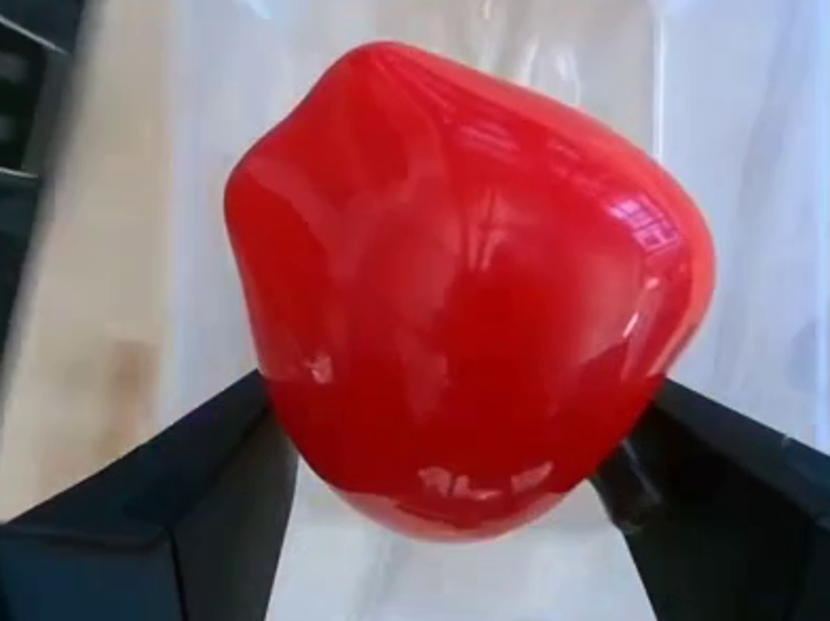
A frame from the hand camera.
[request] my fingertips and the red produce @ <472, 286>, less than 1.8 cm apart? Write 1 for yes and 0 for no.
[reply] 0
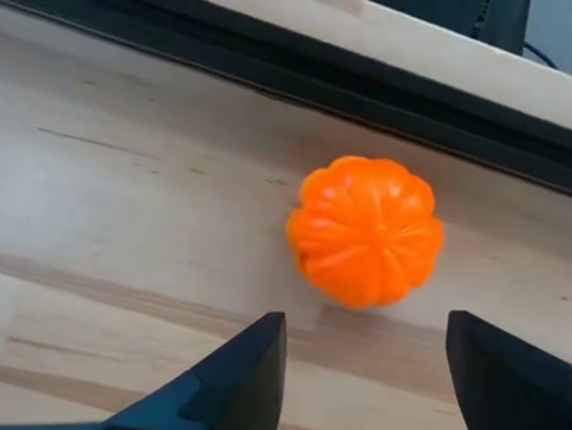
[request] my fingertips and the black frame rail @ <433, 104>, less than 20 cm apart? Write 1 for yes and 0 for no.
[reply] 1
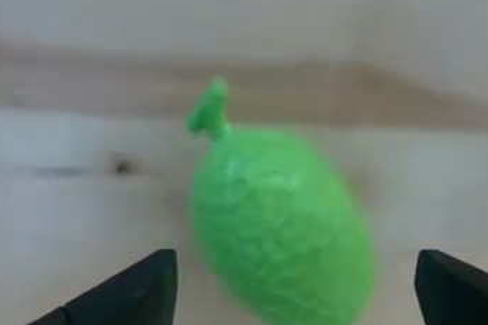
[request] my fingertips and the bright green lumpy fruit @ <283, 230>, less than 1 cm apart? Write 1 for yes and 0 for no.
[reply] 0
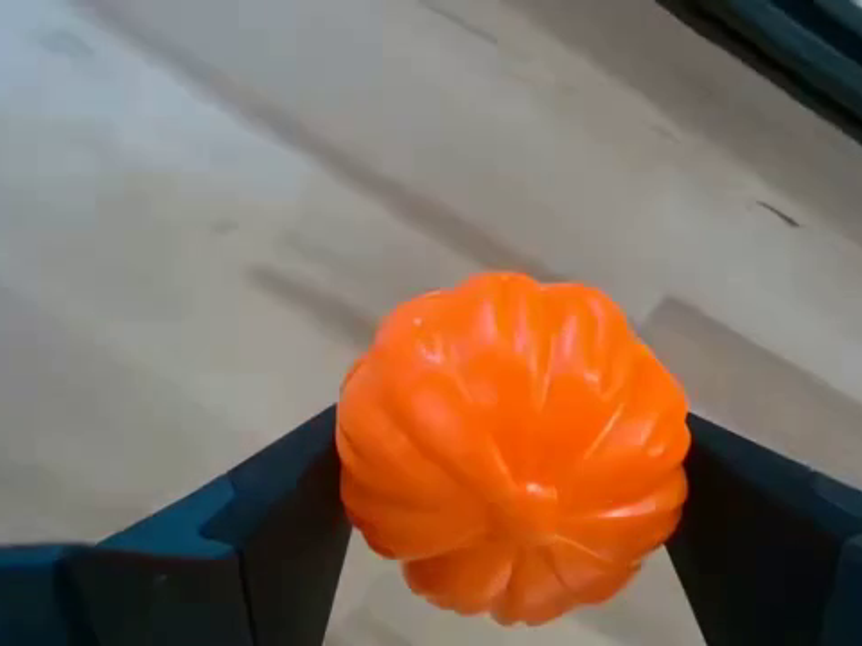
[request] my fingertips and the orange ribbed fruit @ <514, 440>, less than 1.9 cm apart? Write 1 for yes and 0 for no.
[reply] 0
